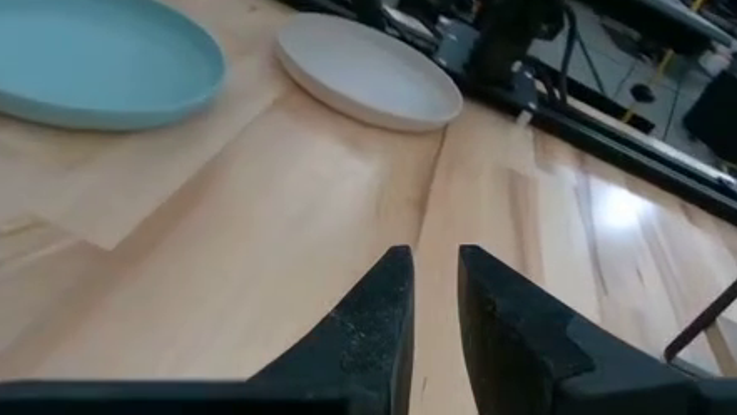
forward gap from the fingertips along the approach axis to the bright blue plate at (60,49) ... 0.262 meters
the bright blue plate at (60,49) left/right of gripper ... left
